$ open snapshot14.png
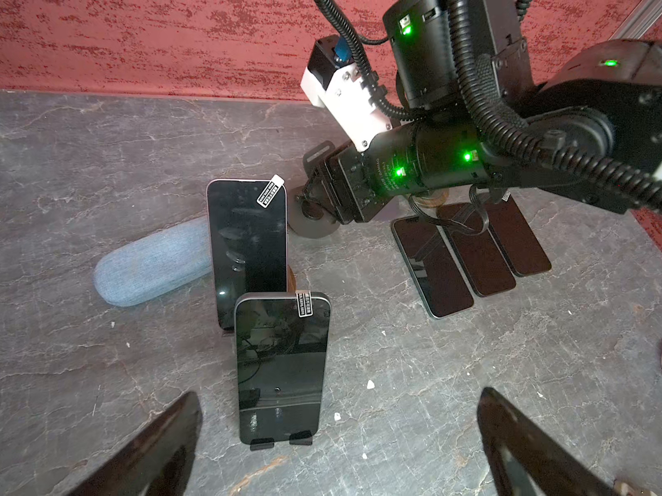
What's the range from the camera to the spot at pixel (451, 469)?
About 291 mm
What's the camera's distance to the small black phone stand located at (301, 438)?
About 264 mm
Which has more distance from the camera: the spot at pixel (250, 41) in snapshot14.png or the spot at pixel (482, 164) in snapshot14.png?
The spot at pixel (250, 41) in snapshot14.png
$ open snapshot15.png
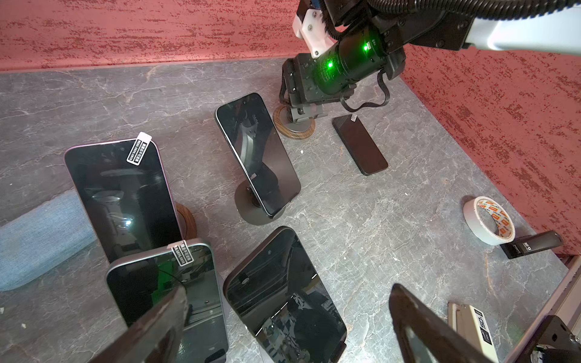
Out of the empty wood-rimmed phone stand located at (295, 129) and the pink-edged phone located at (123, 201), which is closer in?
The pink-edged phone
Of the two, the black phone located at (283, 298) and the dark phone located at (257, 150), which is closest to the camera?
The black phone
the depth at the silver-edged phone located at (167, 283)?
About 161 mm
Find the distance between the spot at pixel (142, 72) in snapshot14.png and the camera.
About 480 mm
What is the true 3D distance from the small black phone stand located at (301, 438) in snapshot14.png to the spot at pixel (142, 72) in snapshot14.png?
About 573 mm
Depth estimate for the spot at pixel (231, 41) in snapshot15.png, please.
About 492 mm
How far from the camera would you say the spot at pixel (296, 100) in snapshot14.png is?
About 538 mm
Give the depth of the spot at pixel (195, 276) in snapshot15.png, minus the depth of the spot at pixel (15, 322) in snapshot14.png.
-131 mm
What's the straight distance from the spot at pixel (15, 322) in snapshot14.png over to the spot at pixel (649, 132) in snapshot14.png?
About 515 mm
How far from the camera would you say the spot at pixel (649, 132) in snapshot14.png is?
About 120 mm
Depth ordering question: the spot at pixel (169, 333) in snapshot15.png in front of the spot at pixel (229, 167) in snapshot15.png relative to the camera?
Yes
